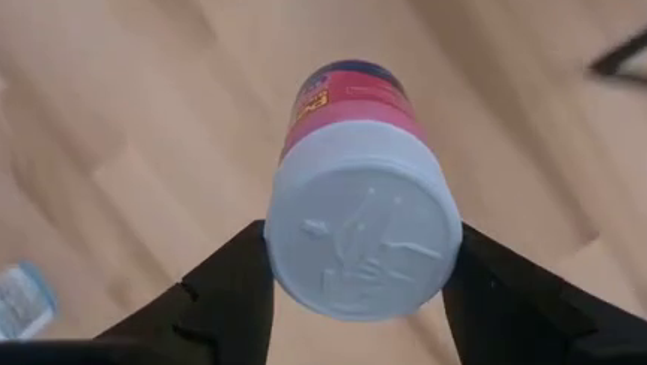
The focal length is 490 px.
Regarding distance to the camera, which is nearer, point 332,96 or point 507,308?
point 507,308

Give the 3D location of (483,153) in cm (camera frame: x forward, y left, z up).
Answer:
(32.5, -10.6, 2.0)

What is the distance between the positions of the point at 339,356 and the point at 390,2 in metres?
0.26

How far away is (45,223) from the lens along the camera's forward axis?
1.162 feet

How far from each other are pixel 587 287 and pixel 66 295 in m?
0.39

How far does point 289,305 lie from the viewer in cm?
36.6

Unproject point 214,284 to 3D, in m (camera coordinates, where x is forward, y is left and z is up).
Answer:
(0.074, 0.016, -0.015)

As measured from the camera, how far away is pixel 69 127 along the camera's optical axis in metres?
0.33

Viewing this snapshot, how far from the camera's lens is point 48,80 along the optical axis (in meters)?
0.32

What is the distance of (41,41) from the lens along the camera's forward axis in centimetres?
31.3

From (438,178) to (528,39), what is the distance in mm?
253

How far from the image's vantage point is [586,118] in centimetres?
31.5

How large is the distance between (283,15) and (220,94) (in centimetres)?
6.6

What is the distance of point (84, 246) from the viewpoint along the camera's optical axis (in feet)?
1.18

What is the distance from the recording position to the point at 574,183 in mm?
329

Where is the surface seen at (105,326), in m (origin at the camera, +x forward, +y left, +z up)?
(0.379, 0.170, -0.112)

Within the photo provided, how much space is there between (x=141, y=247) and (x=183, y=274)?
0.04 m

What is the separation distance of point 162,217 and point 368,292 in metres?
0.28

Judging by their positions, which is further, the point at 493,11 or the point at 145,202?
the point at 145,202

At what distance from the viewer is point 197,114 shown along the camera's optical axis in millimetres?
324

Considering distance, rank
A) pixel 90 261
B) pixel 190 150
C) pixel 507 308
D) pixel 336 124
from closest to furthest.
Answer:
1. pixel 507 308
2. pixel 336 124
3. pixel 190 150
4. pixel 90 261

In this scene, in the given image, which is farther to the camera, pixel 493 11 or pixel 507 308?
pixel 493 11

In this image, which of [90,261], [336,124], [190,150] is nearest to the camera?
[336,124]
